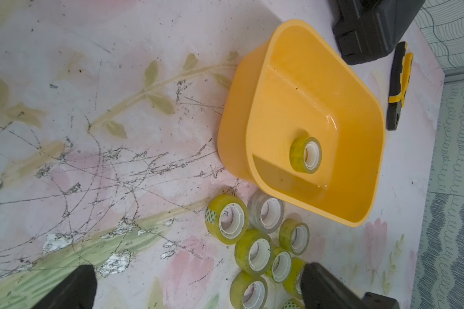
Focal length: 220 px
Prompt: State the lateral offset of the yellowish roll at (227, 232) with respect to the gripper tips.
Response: Right by 31 millimetres.

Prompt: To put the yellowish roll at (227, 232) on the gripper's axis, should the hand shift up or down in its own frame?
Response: Down.

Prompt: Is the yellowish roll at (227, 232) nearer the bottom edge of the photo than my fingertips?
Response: No.

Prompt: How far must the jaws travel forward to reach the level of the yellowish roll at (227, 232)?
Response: 114 millimetres.

